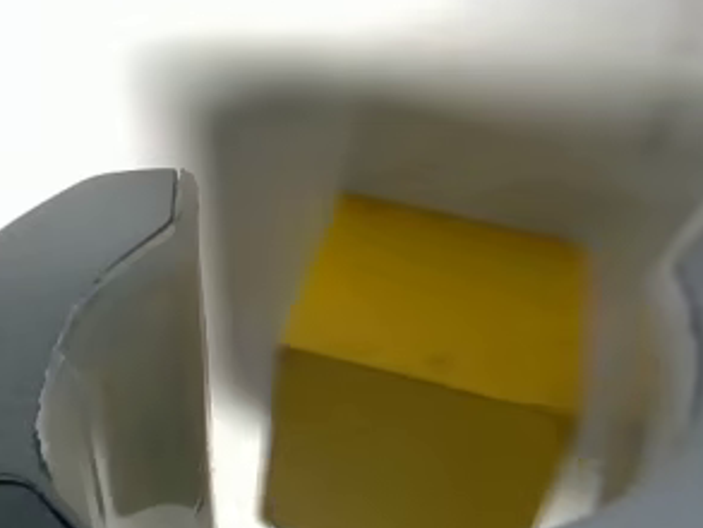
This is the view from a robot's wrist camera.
Q1. In this picture, how far from the camera is the yellow cube at pixel [435, 375]? No need to be exact.
A1. 132 millimeters

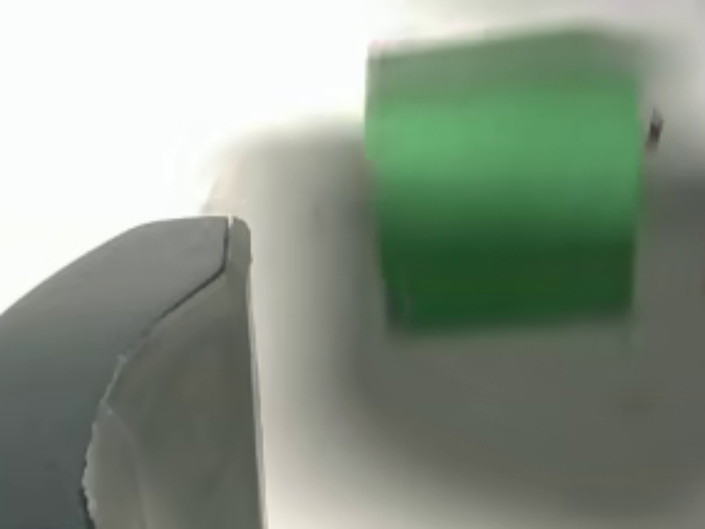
Q2. In this picture, how far from the camera is the spot at [353, 438]? No need to be exact.
A2. 223 millimeters

